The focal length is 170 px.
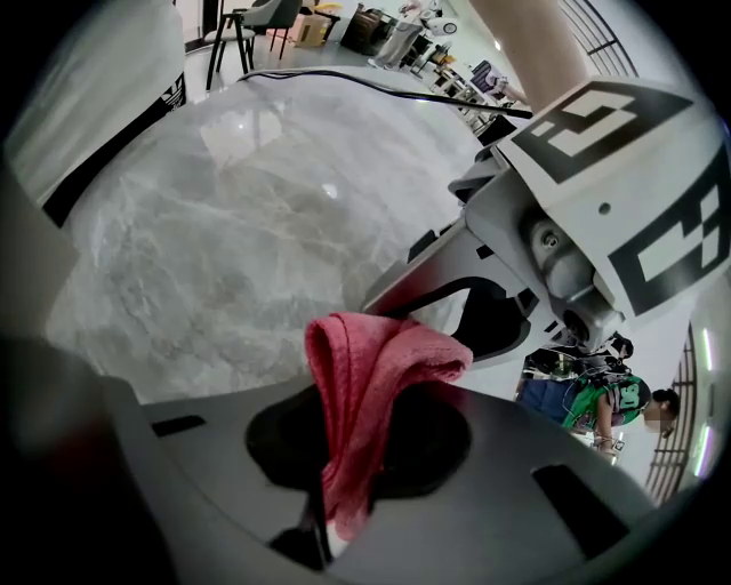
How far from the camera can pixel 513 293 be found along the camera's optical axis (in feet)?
0.243

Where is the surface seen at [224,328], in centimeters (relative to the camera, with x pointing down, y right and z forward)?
(3.0, -9.5, 9.6)

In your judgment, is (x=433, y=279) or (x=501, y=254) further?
(x=433, y=279)

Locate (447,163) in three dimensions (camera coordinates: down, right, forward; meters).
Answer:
(-0.204, 0.140, 0.242)

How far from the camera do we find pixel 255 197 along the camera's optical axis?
0.374 feet

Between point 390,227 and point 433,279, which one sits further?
point 390,227

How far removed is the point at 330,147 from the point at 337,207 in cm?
7.3

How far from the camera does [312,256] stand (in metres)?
0.129

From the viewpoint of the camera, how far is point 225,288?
100mm

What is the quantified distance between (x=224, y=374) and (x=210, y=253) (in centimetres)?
8.5

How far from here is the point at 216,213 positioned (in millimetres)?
100

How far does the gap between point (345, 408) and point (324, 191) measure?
15.7 centimetres

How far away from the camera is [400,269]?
99mm

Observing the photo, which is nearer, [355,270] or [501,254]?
[501,254]

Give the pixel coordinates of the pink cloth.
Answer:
(371, 367)

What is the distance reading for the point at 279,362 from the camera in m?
0.109

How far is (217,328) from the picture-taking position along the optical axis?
0.094m

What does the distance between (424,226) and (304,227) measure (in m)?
0.132
